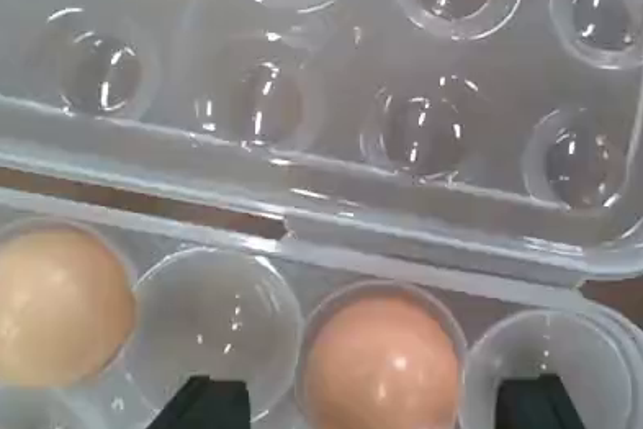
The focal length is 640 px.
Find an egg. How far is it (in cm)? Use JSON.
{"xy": [46, 305], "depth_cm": 15.9}
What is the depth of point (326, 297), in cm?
17.7
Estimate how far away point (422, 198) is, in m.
0.178
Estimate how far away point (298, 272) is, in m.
0.175
